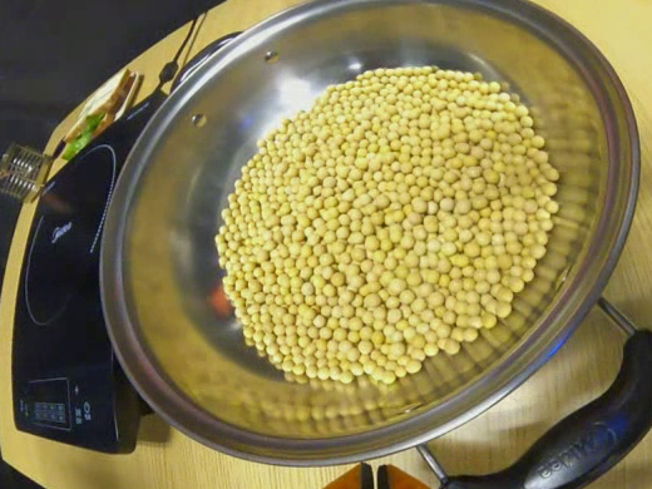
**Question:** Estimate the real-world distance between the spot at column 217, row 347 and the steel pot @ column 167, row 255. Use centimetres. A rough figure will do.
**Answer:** Roughly 7 centimetres.

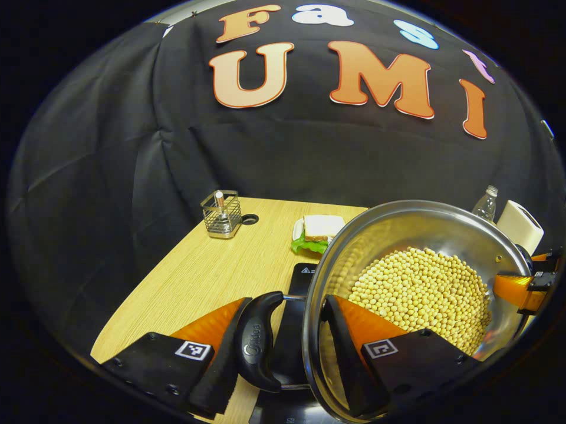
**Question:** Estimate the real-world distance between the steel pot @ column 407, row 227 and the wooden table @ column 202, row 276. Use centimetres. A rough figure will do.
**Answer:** Roughly 37 centimetres.

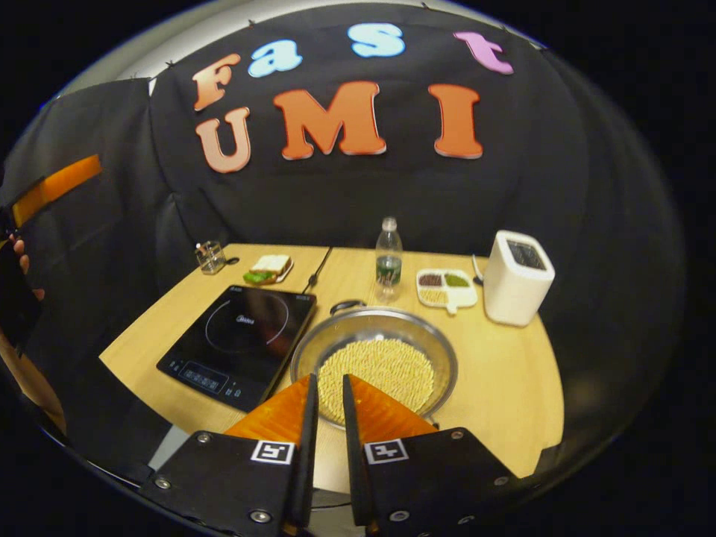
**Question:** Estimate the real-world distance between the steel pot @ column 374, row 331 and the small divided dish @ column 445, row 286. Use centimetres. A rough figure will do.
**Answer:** Roughly 26 centimetres.

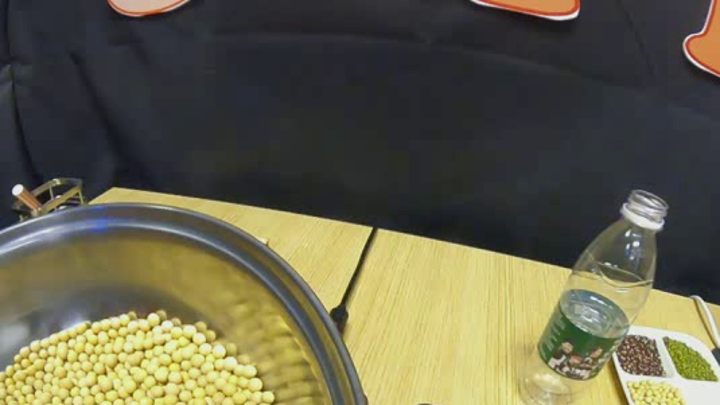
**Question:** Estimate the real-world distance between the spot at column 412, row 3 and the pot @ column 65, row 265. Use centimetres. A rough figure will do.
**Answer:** Roughly 46 centimetres.

